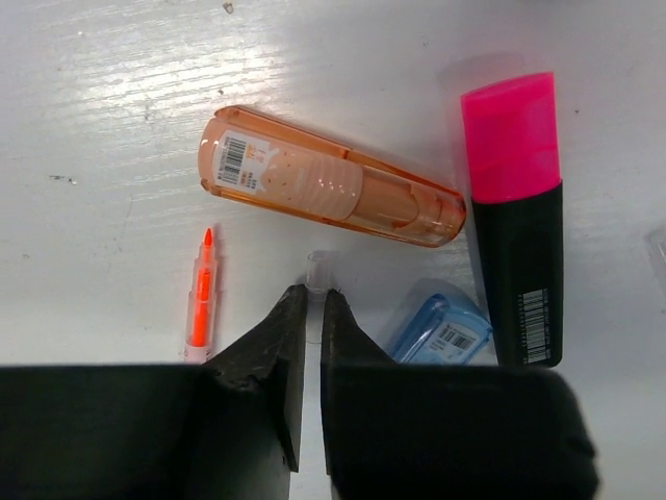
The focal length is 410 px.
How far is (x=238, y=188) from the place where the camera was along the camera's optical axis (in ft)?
0.402

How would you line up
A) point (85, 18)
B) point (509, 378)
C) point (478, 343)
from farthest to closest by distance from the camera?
point (478, 343) > point (85, 18) > point (509, 378)

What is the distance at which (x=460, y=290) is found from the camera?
5.95 inches

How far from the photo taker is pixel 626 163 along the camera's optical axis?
0.133 meters

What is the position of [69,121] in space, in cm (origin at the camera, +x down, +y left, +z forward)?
(-4.1, 8.3, 12.7)

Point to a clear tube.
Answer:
(317, 267)

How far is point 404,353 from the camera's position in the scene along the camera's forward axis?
5.85 inches

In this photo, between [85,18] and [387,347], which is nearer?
[85,18]

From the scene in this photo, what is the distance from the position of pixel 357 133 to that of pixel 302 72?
0.081 ft

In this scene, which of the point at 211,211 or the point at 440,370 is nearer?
the point at 440,370

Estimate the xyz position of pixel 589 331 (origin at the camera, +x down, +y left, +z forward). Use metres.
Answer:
(0.031, -0.101, 0.159)

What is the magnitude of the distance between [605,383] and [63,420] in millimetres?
198

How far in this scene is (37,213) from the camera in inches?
5.44

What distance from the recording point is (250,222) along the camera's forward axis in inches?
5.52

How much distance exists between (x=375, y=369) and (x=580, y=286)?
0.482 feet

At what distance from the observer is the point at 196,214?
0.456 feet

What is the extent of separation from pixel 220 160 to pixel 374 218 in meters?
0.050

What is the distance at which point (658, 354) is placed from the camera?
164mm
